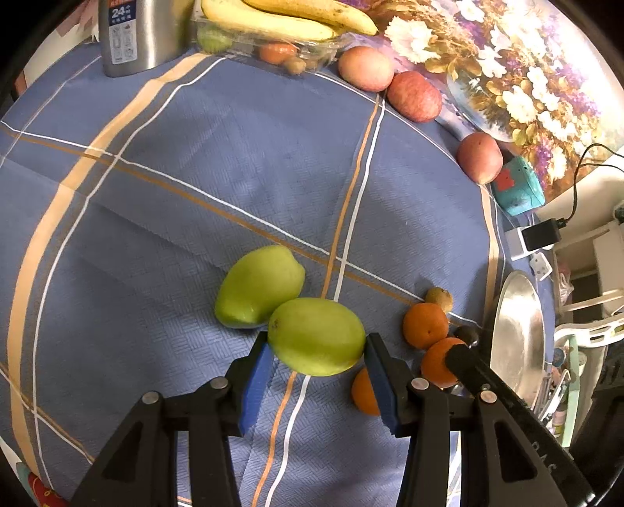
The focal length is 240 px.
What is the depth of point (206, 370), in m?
0.124
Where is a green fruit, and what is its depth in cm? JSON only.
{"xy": [319, 338], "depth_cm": 10.1}
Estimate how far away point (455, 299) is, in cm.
21.1
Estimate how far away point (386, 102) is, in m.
0.258
